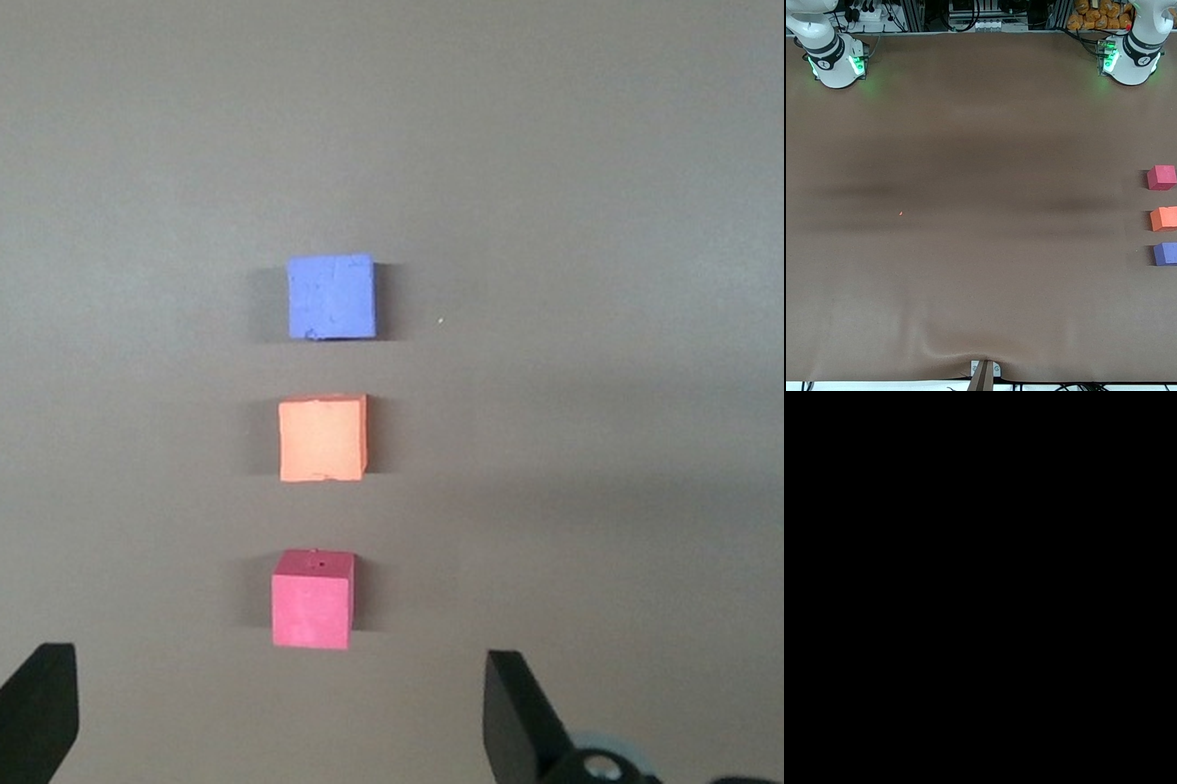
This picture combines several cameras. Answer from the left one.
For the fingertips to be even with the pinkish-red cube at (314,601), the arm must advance 36.8 centimeters.
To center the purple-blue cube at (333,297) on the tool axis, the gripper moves 1.5 centimeters to the right and 12.6 centimeters up.
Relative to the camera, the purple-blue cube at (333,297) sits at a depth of 50.4 centimeters.
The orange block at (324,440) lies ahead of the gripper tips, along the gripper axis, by 35.8 centimeters.
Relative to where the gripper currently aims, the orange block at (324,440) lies 0.9 centimeters to the right and 2.1 centimeters up.
